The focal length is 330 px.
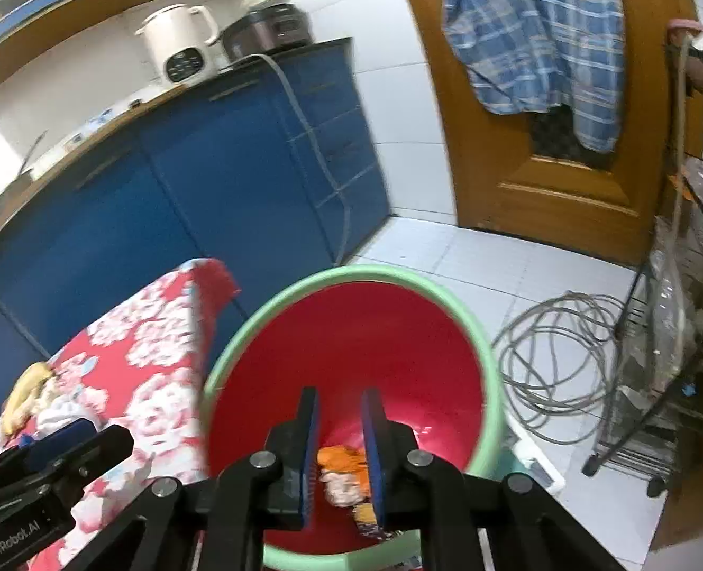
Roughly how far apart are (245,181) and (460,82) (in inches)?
27.52

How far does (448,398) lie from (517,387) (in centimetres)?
46.7

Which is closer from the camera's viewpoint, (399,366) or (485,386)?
(485,386)

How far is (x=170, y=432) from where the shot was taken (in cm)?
20.5

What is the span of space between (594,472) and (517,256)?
29.65 inches

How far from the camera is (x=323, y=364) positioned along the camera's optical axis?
1.170ft

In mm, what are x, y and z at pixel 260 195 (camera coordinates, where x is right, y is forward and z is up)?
(-251, 861, 255)

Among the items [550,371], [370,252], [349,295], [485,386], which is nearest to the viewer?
[485,386]

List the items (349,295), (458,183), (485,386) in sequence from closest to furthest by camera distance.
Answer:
(485,386), (349,295), (458,183)

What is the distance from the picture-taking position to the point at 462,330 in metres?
0.23

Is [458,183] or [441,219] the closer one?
[458,183]

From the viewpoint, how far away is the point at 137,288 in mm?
644

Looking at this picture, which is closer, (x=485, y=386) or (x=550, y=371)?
(x=485, y=386)

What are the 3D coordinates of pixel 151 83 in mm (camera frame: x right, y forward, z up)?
(-744, 888, 795)

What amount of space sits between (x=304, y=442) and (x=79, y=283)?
0.73 meters

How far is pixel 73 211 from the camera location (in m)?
0.48

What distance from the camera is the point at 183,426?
0.21 meters

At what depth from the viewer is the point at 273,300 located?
0.31m

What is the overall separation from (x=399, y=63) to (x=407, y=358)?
1.00 metres

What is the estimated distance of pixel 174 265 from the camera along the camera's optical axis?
0.71 meters

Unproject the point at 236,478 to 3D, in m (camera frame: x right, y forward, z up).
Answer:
(-0.028, 0.065, -0.046)

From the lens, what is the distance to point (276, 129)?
839mm

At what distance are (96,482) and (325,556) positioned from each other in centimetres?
21.6
